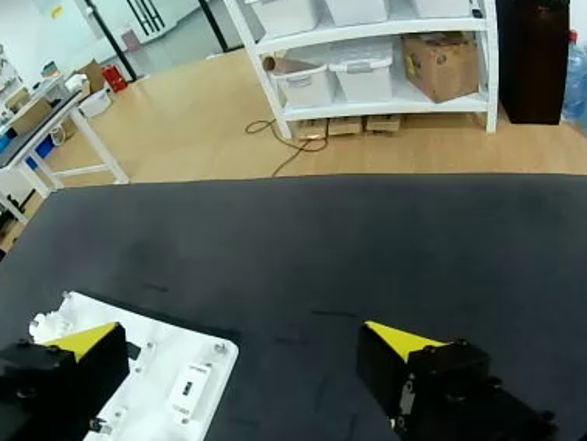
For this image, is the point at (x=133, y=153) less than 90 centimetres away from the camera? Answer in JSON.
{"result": false}
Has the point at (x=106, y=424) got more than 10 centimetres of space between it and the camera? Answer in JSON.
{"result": true}
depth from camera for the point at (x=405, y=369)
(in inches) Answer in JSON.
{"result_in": 3.0}
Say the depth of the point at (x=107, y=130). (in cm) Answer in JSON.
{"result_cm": 257.4}
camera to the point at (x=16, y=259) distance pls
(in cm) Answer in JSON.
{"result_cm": 52.8}
